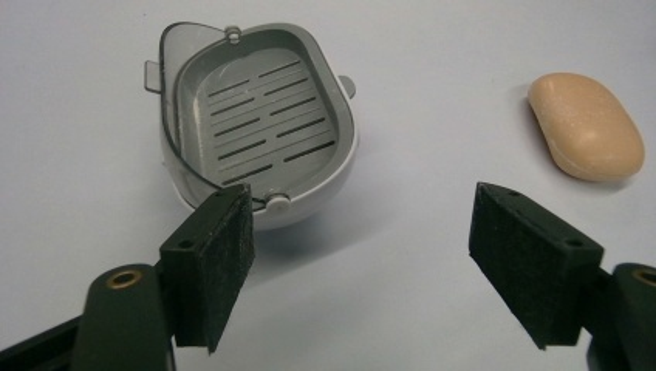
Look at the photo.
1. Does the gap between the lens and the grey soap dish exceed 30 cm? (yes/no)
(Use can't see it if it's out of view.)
No.
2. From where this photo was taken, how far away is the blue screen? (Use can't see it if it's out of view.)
can't see it
